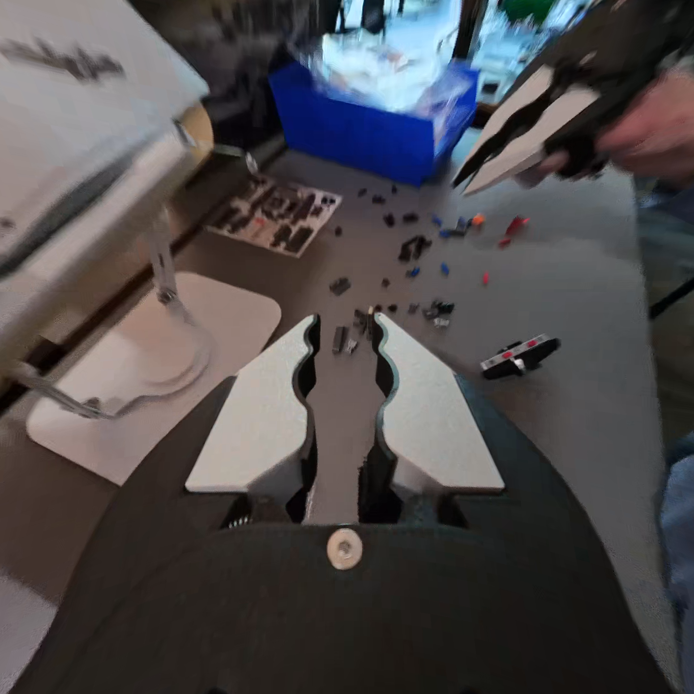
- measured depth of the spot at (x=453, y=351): 31.9 cm
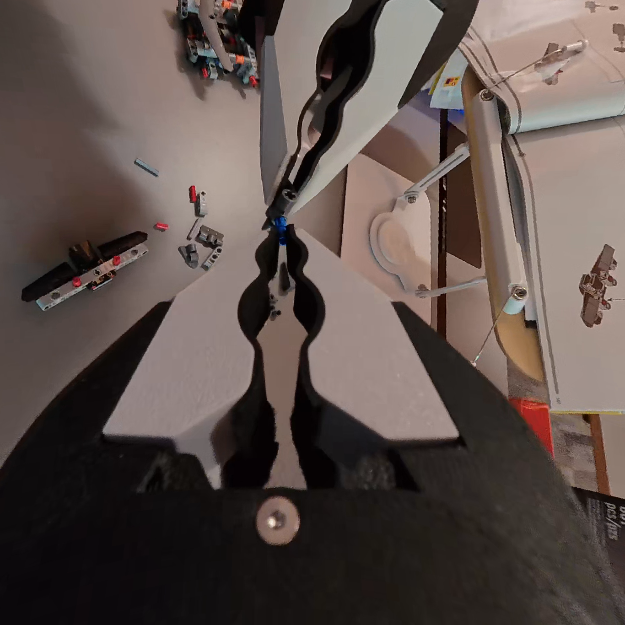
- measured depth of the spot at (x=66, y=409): 6.7 cm
